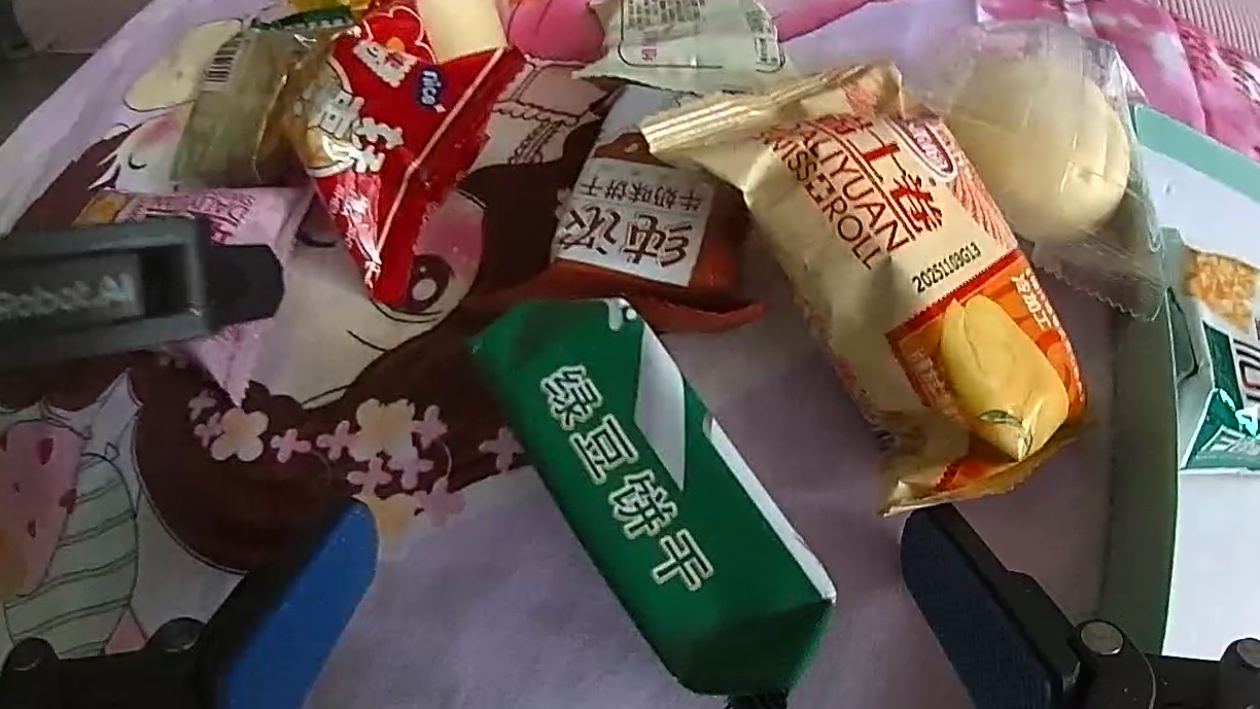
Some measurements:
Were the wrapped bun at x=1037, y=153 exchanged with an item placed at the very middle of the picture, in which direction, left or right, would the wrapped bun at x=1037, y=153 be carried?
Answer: left
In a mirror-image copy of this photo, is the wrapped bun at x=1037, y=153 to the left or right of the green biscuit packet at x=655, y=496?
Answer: left
